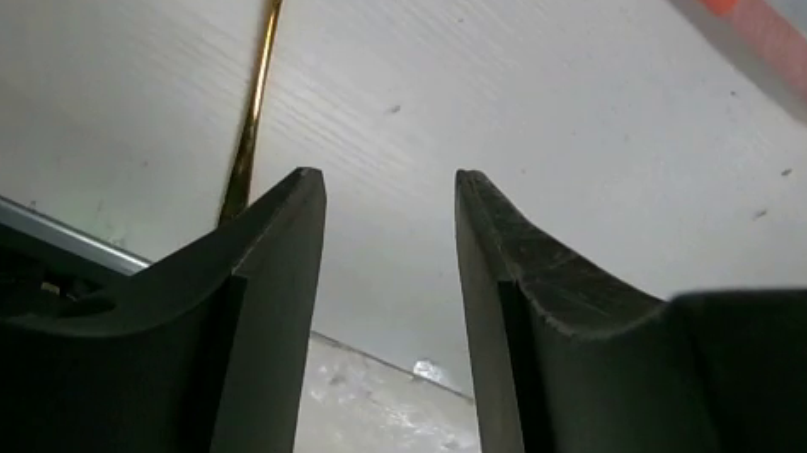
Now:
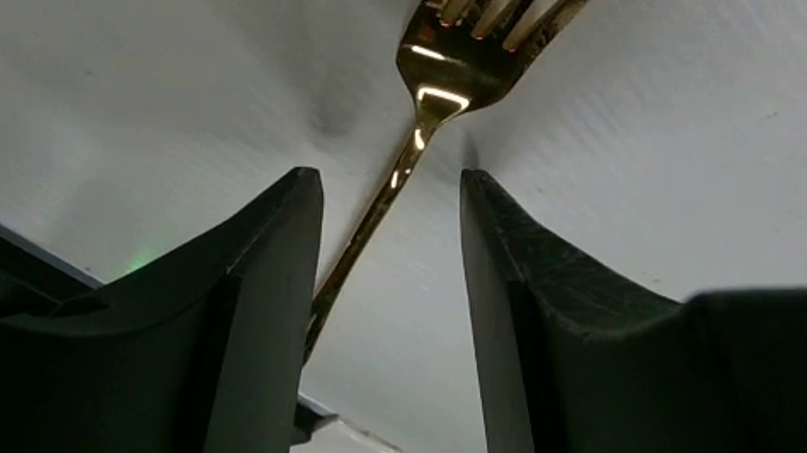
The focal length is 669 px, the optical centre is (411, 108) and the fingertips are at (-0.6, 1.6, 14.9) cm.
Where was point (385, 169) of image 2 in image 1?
out of view
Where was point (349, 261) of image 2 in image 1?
[259, 84]
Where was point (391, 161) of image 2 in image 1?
out of view
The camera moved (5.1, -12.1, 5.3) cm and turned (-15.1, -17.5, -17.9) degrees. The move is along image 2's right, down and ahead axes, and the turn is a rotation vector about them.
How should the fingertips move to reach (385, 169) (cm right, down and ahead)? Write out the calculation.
Same point in image 1: out of view, so can't triangulate
Depth ≈ 15.7 cm
Right of the camera = (x - centre x) * depth / focal length = (385 - 411) * 15.7 / 669 = -0.6 cm
Down from the camera = (y - centre y) * depth / focal length = (169 - 108) * 15.7 / 669 = 1.4 cm
Offset = (right, down, depth) - fingertips = (-0.6, 1.4, 15.7) - (-0.6, 1.6, 14.9) = (0.0, -0.2, 0.8) cm
Between the fingers? maybe
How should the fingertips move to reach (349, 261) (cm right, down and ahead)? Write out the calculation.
Same point in image 1: (259, 84)
Lens distortion: small
Corrected for the turn = (259, 84) rotated by (15.1, 17.5, 17.9) degrees = (505, -110)
Disparity in y = -110 - 261 = -371 px
Pixels from centre = -110 - 108 = -218 px
Depth = (focal length * move down - pixels from centre * move ahead) / disparity = (669 * (-12.1) - (-218) * 5.3) / (-371) = (-8094.9 - (-1155.4)) / (-371) = -6939.5 / (-371) = 18.7 cm
Right of the camera = (x - centre x) * depth / focal length = (349 - 411) * 18.7 / 669 = -1.7 cm
Down from the camera = (y - centre y) * depth / focal length = (261 - 108) * 18.7 / 669 = 4.3 cm
Offset = (right, down, depth) - fingertips = (-1.7, 4.3, 18.7) - (-0.6, 1.6, 14.9) = (-1.1, 2.7, 3.8) cm
Between the fingers? no
